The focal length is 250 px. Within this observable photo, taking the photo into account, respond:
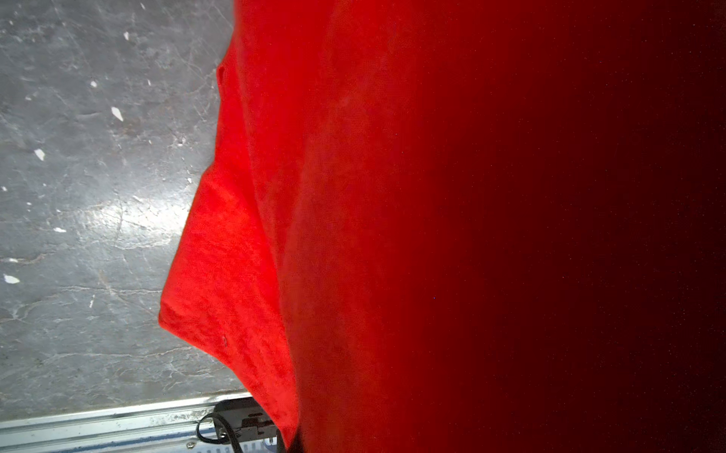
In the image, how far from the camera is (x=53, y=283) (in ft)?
0.599

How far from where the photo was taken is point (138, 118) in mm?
145

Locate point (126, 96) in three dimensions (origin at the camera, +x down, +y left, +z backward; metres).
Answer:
(-0.067, 0.121, -0.139)

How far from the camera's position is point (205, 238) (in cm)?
15.8

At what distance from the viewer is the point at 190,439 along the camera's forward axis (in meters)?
0.302

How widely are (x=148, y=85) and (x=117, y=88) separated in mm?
15

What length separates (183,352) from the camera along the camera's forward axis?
237 millimetres

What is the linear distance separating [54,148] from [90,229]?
5.1 centimetres

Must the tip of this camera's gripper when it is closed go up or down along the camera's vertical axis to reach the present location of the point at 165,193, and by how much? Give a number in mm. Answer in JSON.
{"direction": "up", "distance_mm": 71}

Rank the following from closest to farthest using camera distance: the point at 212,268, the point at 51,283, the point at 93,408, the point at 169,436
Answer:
the point at 212,268 < the point at 51,283 < the point at 93,408 < the point at 169,436

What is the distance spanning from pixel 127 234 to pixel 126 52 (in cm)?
10.7

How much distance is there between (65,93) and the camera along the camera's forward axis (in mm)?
134

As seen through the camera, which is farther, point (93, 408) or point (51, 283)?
point (93, 408)

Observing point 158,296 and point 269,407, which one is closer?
point 269,407

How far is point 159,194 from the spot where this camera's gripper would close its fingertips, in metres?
0.159

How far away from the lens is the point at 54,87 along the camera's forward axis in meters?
0.132

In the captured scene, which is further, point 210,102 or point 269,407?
point 269,407

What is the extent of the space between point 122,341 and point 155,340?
0.025m

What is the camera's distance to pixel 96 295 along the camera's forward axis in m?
0.194

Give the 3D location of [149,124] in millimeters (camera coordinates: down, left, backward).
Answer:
(-56, 115, -147)

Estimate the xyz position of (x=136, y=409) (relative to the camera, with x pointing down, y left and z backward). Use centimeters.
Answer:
(17.9, 22.0, -26.4)

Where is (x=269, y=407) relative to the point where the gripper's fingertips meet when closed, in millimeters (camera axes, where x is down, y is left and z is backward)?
(63, 51, -75)

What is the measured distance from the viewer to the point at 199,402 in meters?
0.277

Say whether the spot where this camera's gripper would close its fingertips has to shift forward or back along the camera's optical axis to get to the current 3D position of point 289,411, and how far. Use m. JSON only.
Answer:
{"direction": "forward", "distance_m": 0.073}

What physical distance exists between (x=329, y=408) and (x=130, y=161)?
175mm

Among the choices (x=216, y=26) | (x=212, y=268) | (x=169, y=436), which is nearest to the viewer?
(x=216, y=26)

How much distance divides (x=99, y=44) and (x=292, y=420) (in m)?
0.232
